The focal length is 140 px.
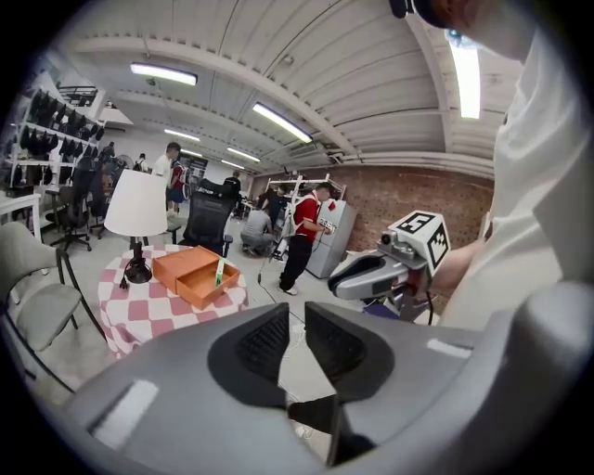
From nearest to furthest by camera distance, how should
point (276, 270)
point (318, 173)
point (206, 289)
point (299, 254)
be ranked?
1. point (206, 289)
2. point (299, 254)
3. point (276, 270)
4. point (318, 173)

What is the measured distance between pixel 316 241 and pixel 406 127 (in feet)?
8.30

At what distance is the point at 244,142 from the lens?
3.82 meters

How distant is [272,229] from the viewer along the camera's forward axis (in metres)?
2.77

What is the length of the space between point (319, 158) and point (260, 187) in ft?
9.31

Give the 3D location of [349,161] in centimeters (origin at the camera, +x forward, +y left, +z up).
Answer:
(282.2, -111.7, 166.6)

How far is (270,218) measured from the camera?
2740 millimetres

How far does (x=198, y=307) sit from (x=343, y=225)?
8.234 ft

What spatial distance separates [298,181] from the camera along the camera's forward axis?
340.7cm

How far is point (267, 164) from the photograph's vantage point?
16.455 feet

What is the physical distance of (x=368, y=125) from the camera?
6.092 ft

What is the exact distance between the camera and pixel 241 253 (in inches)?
104.23

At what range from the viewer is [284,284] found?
1828 mm

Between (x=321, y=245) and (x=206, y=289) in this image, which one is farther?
(x=321, y=245)

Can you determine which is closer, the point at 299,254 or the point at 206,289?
the point at 206,289

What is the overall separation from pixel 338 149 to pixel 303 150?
0.92 metres

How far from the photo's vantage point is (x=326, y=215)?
2.64m

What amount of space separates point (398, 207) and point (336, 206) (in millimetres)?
1135

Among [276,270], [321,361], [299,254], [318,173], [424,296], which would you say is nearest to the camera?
[321,361]

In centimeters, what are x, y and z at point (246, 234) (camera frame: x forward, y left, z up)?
(251.3, 98.4, 3.8)

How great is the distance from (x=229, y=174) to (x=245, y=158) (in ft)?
3.25

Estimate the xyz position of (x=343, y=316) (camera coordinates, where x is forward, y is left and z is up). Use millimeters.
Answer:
(78, -28, -50)

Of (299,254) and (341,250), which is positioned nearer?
(299,254)
